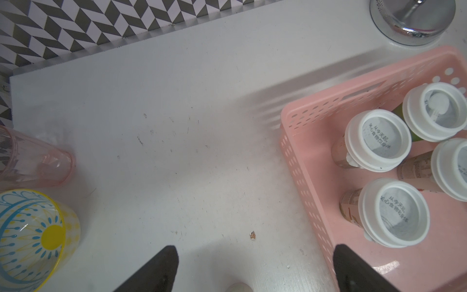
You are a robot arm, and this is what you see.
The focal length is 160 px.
- From the camera's view, to sweep the cup away from the gripper, do you sweep to the right?
- yes
- Starting from the middle of the photo, should the arm slide left or right to avoid the pink basket at column 425, row 267?
- left
- For a grab at the centre of this view, which way should the robot correct to get the cup, left or right?
- right
